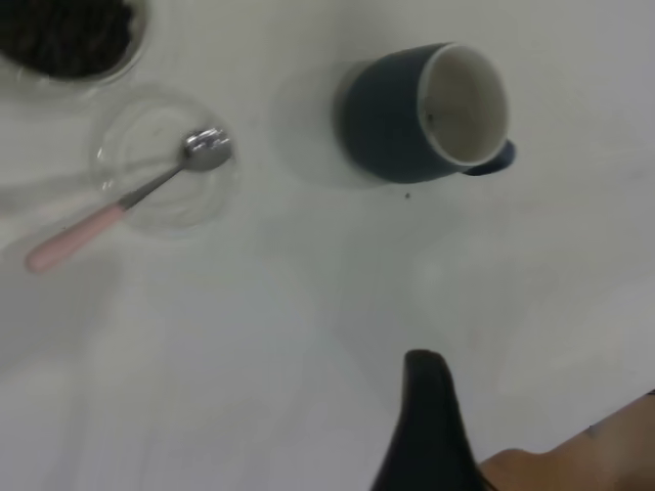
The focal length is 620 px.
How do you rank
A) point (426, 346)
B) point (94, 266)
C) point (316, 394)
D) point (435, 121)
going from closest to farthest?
point (94, 266), point (435, 121), point (316, 394), point (426, 346)

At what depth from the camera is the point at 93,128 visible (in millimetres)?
368

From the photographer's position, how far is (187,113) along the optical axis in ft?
1.305

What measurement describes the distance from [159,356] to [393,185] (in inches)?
8.48

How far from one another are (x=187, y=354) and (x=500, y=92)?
0.886 feet

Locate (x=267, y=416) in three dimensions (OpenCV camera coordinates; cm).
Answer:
(-4.6, 11.3, 43.2)

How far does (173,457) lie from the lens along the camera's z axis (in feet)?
1.299

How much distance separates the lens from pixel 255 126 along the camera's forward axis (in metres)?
0.423

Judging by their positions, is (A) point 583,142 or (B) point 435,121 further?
(A) point 583,142

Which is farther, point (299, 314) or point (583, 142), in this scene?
point (583, 142)

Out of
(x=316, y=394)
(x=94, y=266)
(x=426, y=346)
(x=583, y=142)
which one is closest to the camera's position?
(x=94, y=266)

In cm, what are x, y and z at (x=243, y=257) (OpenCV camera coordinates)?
(-6.1, 0.3, 41.9)

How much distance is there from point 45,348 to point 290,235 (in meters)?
0.168

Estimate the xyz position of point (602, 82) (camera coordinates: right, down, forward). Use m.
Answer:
(0.266, -0.170, 0.630)

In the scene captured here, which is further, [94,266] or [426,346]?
[426,346]

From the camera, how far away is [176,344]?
1.300ft

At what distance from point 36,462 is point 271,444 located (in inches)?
5.83

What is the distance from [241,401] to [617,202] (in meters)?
0.443

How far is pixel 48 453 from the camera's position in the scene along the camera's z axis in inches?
14.04

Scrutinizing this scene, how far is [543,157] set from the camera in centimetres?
58.1

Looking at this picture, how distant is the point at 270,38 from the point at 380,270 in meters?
0.186

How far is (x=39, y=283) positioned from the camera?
1.160 feet

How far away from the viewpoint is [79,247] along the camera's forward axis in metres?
0.365
